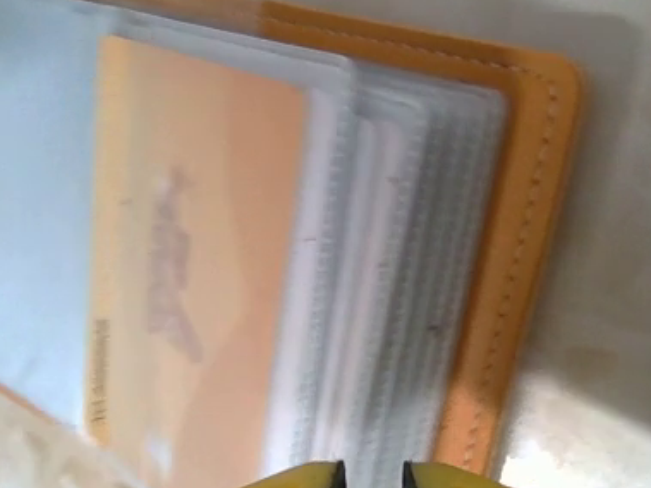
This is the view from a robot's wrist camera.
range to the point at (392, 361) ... 101 millimetres
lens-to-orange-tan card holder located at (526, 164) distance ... 94 millimetres
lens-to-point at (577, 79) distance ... 90 millimetres
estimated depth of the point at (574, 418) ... 104 millimetres
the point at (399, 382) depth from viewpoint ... 103 millimetres
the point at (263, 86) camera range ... 98 millimetres
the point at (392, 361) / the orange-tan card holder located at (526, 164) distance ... 35 millimetres
